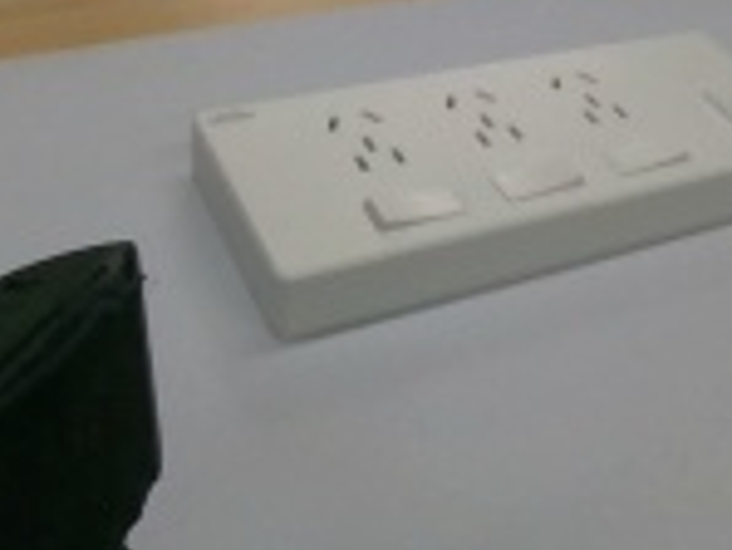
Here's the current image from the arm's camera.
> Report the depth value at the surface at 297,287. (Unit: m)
I'd say 0.307 meters.
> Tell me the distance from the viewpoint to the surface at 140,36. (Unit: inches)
Depth: 18.8 inches.
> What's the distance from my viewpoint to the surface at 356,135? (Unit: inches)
It's about 14.0 inches away.
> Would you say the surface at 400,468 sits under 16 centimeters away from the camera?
No
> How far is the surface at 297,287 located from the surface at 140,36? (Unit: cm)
I get 21.6 centimeters.
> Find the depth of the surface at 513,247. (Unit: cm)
Roughly 33.3 centimeters.
